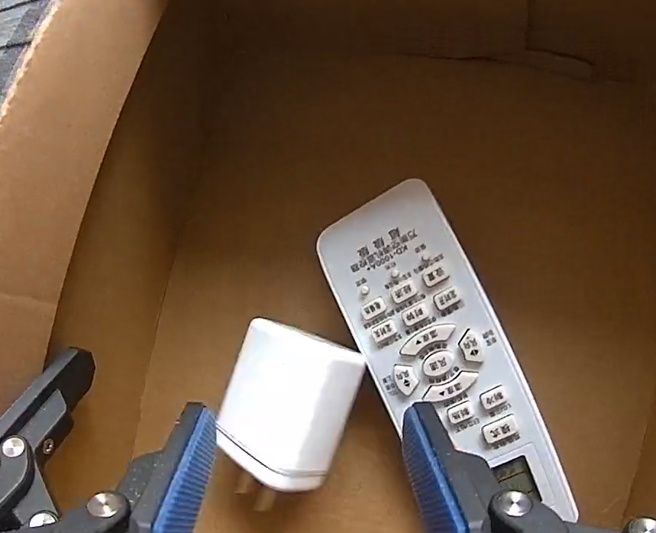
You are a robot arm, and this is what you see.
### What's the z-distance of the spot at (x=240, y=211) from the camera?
I'd say 20.2 centimetres.

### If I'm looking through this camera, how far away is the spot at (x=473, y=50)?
18.8 centimetres, roughly.

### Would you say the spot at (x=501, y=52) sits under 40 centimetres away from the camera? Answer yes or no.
yes

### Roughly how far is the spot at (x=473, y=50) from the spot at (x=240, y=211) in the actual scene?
Somewhere around 12.6 centimetres.

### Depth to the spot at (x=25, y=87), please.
The camera is 11.2 centimetres from the spot at (x=25, y=87).

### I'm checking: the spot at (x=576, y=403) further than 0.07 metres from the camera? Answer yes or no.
yes

